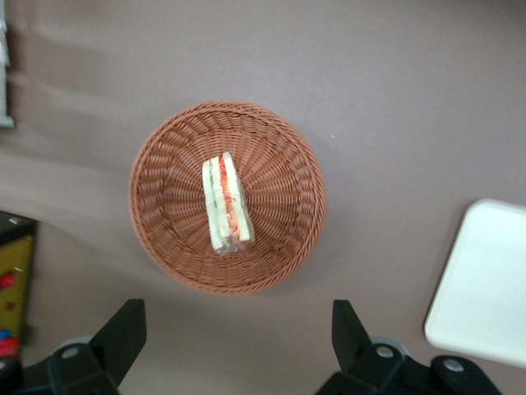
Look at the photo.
(1) How far are you from the sandwich at pixel [226, 203]? Measure from the fingertips. A rough figure will do. Say it as you would aloud.
Solution: Two hundred seventy-seven millimetres.
(2) distance camera the basket at pixel [283, 157]
A rough figure will do. Say it as you would aloud.
Solution: Five hundred millimetres.
(3) Which direction and how far sideways to align the fingertips with the basket at pixel [283, 157]? A rough figure will do. Say it as you would aloud.
Solution: Right by forty-three millimetres.
